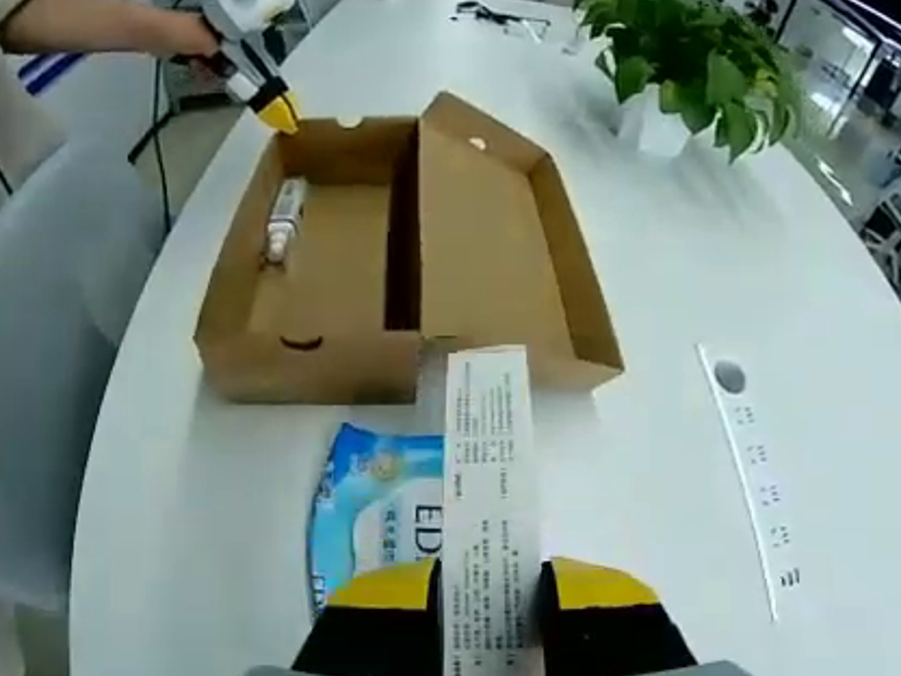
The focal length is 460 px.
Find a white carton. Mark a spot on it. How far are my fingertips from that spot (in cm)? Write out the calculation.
Where the fingertips would meet: pixel (531, 548), depth ≈ 12.8 cm
White carton: pixel (494, 661), depth ≈ 9.8 cm
Ahead = object depth - fingertip depth = 9.8 - 12.8 = -3.0 cm
Right of the fingertips ≈ -1.1 cm
Down from the fingertips ≈ 2.0 cm
Straight-line distance = √(ahead² + right² + down²) = √((-3.0)² + (-1.1)² + 2.0²) = 3.8 cm
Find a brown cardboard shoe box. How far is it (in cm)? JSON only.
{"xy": [436, 239], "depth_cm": 33.6}
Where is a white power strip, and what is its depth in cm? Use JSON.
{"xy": [739, 401], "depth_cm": 40.7}
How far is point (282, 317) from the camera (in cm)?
36.8
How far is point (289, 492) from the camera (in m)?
0.291
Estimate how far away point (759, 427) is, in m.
0.393
